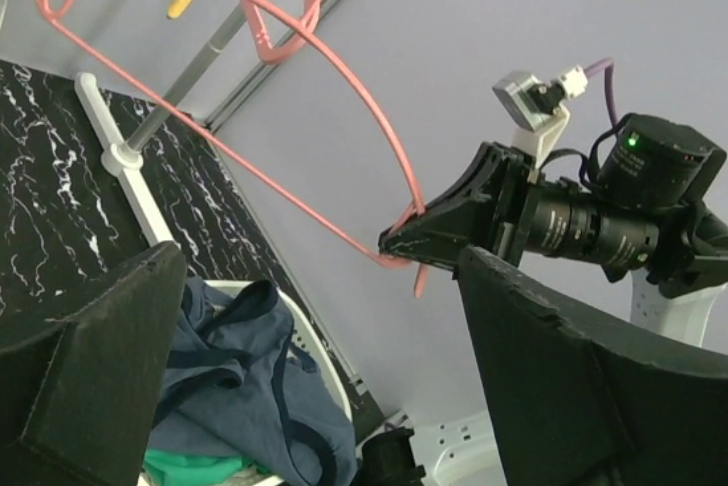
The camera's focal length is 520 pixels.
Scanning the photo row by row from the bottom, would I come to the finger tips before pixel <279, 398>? No.
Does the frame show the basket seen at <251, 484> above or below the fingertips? Below.
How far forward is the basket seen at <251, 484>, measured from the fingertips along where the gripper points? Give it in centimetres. 2.2cm.
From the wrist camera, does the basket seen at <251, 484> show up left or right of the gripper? Left.
